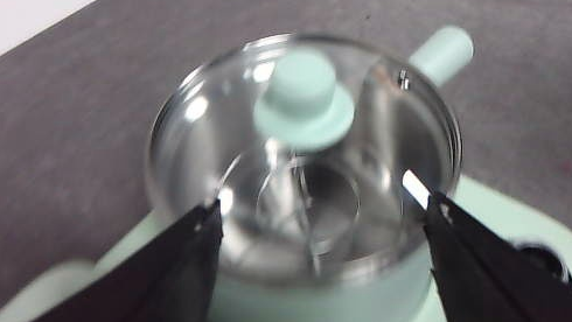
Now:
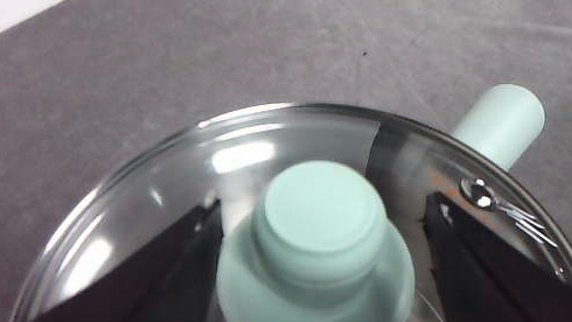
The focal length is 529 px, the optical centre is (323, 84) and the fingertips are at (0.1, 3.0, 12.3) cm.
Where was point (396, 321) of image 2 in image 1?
[340, 128]
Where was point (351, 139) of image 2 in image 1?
[335, 57]
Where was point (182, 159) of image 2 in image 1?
[239, 67]
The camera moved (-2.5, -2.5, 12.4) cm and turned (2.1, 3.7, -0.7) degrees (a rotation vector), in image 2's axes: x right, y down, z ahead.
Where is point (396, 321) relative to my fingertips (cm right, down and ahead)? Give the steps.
Same point in image 1: (340, 128)
Lens distortion: small
With the camera's turn undone = (340, 128) rotated by (-2.1, -3.7, 0.7) degrees = (305, 148)
Parallax in y = 148 - 321 = -173 px
Pixels from centre = 148 - 84 = 64 px
Depth = (focal length * move down - pixels from centre * move ahead) / parallax = (529 * (-2.5) - 64 * 12.4) / (-173) = (-1322.5 - 793.6) / (-173) = -2116.1 / (-173) = 12.2 cm
Right of the camera = (x - centre x) * depth / focal length = (396 - 323) * 12.2 / 529 = 1.7 cm
Down from the camera = (y - centre y) * depth / focal length = (321 - 84) * 12.2 / 529 = 5.5 cm
From the fingertips = (right, down, depth) - fingertips = (1.7, 5.5, 12.2) - (0.1, 3.0, 12.3) = (1.6, 2.5, -0.1) cm
Between the fingers? no
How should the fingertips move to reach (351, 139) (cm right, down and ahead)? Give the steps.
Same point in image 1: (335, 57)
Lens distortion: small
With the camera's turn undone = (335, 57) rotated by (-2.1, -3.7, 0.7) degrees = (301, 76)
Parallax in y = 76 - 139 = -63 px
Pixels from centre = 76 - 84 = -8 px
Depth = (focal length * move down - pixels from centre * move ahead) / parallax = (529 * (-2.5) - (-8) * 12.4) / (-63) = (-1322.5 - (-99.2)) / (-63) = -1223.3 / (-63) = 19.4 cm
Right of the camera = (x - centre x) * depth / focal length = (351 - 323) * 19.4 / 529 = 1.0 cm
Down from the camera = (y - centre y) * depth / focal length = (139 - 84) * 19.4 / 529 = 2.0 cm
From the fingertips = (right, down, depth) - fingertips = (1.0, 2.0, 19.4) - (0.1, 3.0, 12.3) = (0.9, -1.0, 7.1) cm
Between the fingers? no
